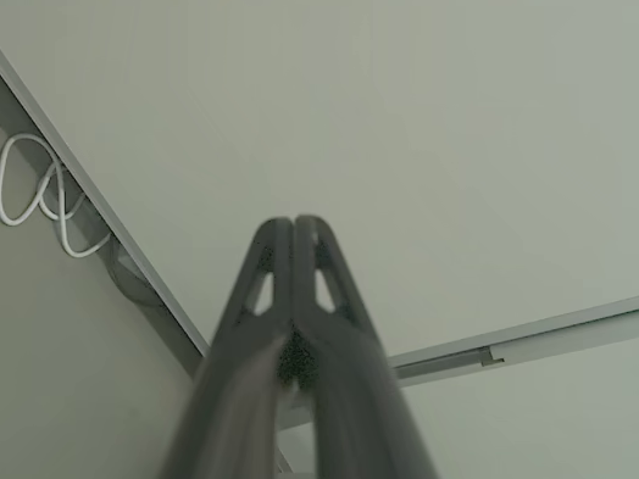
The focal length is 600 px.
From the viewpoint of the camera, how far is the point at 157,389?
0.935 m

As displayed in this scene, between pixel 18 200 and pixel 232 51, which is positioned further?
pixel 18 200

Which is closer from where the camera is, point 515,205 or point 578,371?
point 515,205

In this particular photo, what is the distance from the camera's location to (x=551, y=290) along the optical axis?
0.855 metres

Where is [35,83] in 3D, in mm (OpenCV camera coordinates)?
(-352, -194, 711)

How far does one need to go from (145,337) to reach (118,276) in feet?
0.349

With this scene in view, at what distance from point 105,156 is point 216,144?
15.2 centimetres

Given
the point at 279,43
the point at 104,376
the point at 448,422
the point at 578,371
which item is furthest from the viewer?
the point at 448,422

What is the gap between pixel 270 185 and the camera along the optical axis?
780 millimetres

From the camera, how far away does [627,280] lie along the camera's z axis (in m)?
0.839

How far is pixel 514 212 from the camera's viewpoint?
78.2cm

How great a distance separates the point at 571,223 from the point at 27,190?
2.379ft

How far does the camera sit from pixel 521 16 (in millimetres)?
634

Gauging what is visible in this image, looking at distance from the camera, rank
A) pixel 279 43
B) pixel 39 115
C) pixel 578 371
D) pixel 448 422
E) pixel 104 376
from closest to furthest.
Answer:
1. pixel 279 43
2. pixel 39 115
3. pixel 104 376
4. pixel 578 371
5. pixel 448 422

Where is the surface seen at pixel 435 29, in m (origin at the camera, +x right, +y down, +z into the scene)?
(0.130, -0.235, 0.646)

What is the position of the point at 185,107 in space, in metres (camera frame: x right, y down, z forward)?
(-0.165, -0.163, 0.718)

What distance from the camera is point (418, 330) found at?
36.07 inches

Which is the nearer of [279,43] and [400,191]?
[279,43]

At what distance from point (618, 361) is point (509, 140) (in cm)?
42.7

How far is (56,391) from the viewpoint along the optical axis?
739 millimetres

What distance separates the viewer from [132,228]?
0.835 meters

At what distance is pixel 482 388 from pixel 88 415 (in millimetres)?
595

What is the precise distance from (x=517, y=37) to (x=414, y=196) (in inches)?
9.25
